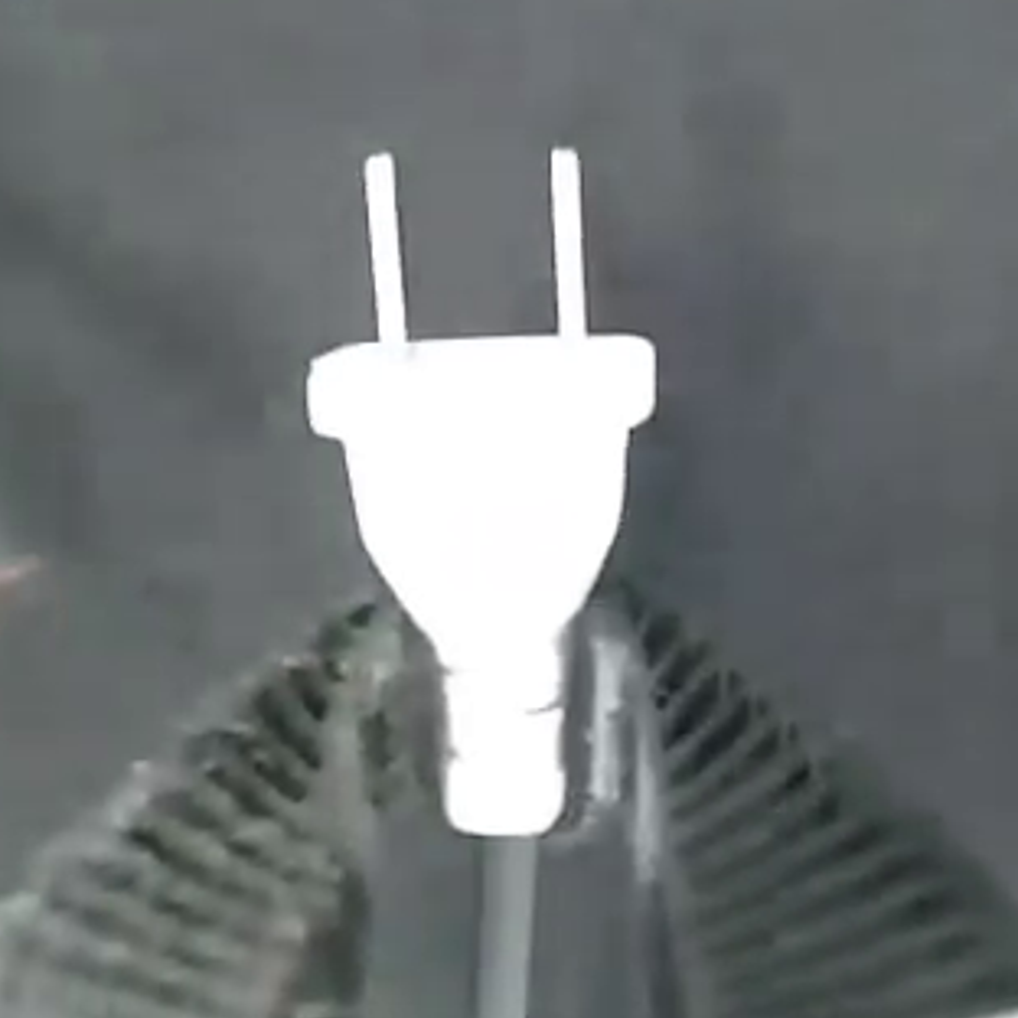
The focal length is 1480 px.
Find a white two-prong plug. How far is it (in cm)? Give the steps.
Pixel: (487, 445)
Edge pixels: (346, 453), (620, 514)
Span in the image = √((620 - 346)² + (514 - 453)²) = 281 px
Actual span ≈ 2.2 cm
Distance from the camera = focal length × actual span / span in the image = 1480 × 2.2 / 281 = 11.6 cm
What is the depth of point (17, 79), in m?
0.128
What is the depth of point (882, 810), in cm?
10.0
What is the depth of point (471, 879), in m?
0.151
